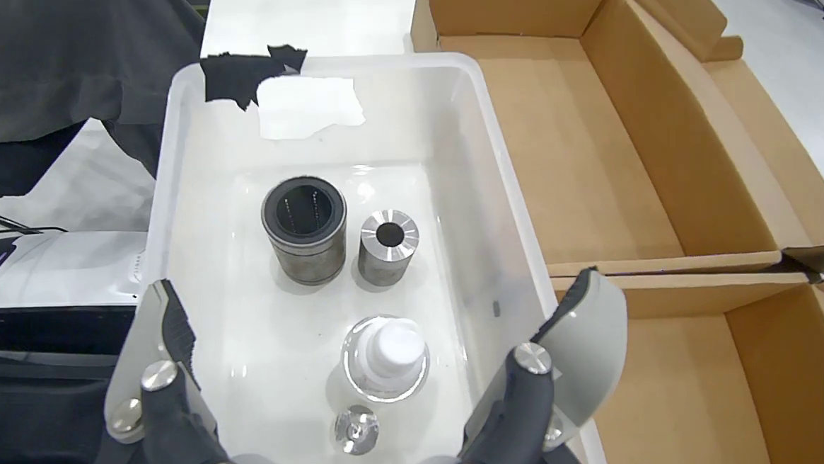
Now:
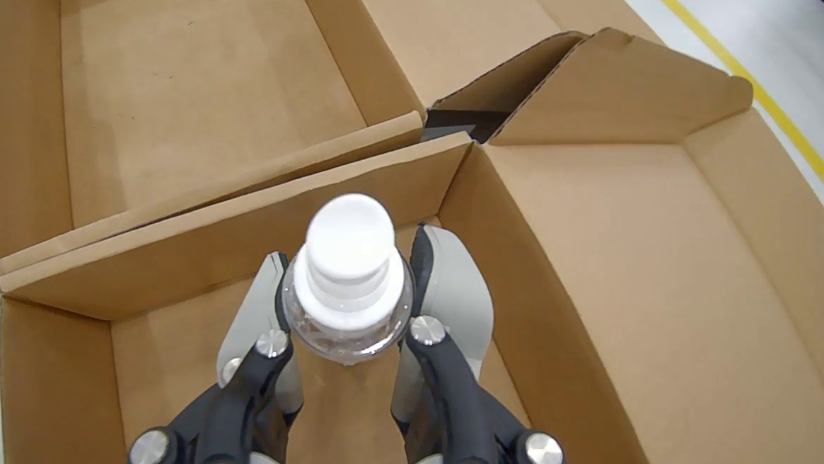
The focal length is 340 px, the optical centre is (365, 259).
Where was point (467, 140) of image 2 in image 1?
[804, 280]
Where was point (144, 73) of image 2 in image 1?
hidden
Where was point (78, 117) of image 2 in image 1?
hidden
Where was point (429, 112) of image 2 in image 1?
[782, 254]
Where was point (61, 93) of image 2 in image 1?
hidden
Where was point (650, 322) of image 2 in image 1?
out of view
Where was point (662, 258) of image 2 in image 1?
out of view
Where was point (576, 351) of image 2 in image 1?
out of view
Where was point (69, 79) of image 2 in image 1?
hidden
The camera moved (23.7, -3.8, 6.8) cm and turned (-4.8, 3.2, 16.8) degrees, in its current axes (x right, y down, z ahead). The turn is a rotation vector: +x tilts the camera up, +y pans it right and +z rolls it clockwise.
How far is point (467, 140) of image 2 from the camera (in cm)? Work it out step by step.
Match in image 1: (804, 280)
Lens distortion: too large to triangulate
Estimated depth: about 14.6 cm
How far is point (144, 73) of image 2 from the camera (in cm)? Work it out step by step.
Match in image 1: hidden, so can't triangulate
Estimated depth: about 25.0 cm
